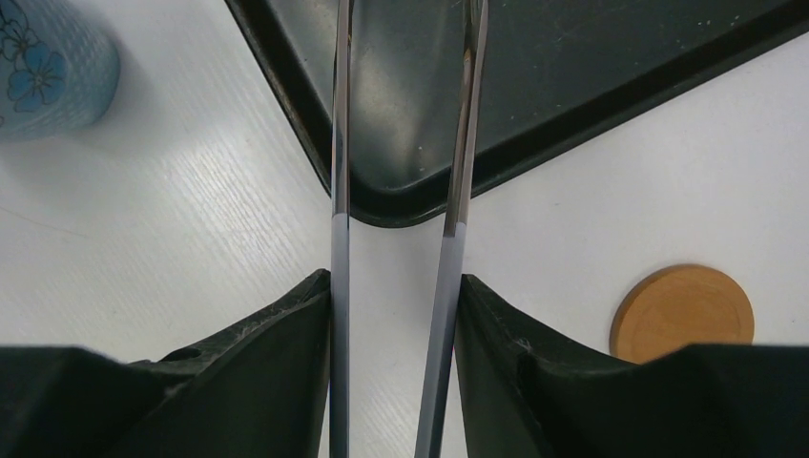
[request] Say someone nudges the blue cup near (60, 66) straight away from the middle of the picture. Would it slide left or right?
1) right
2) left
[reply] 2
[request] To grab the black tray near (591, 59), should the gripper move toward the right or left side of the image?
1) left
2) right
[reply] 2
[request] Suppose the blue cup near (60, 66) gets flicked horizontally so it crosses the whole picture before leaving. Does it go left or right?
1) left
2) right
[reply] 2
